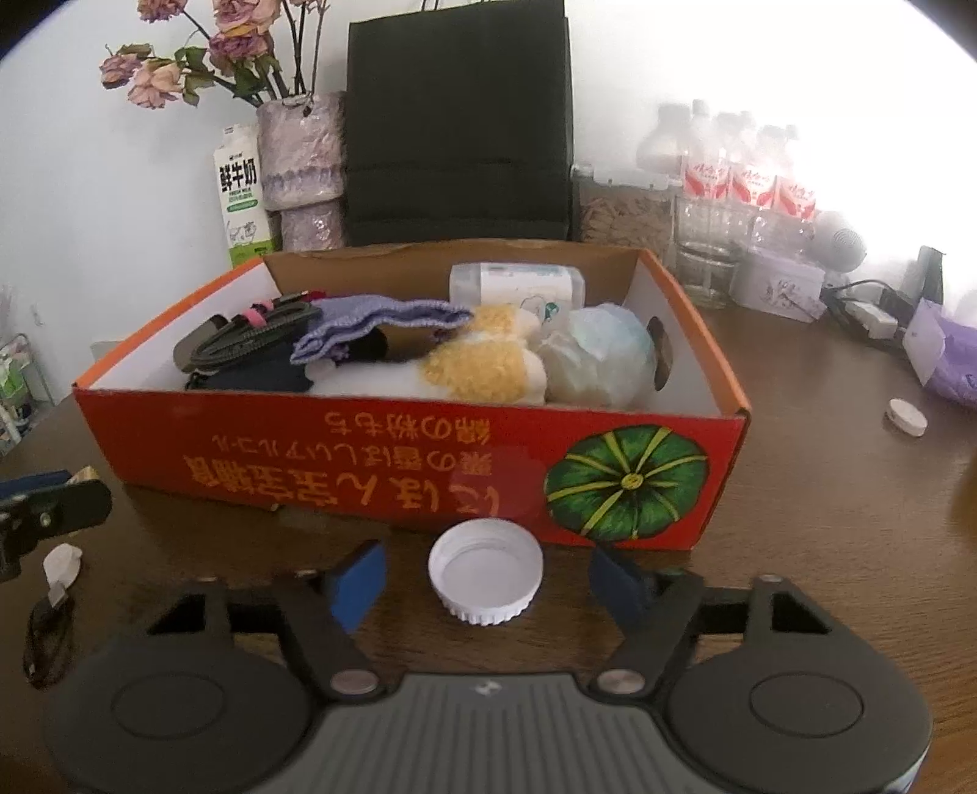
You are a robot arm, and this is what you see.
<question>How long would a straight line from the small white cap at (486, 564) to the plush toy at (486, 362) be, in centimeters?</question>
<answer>8.4</answer>
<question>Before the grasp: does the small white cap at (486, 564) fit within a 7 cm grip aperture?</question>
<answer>yep</answer>
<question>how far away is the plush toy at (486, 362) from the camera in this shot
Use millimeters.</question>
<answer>192</answer>
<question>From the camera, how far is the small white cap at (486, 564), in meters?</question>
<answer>0.162</answer>
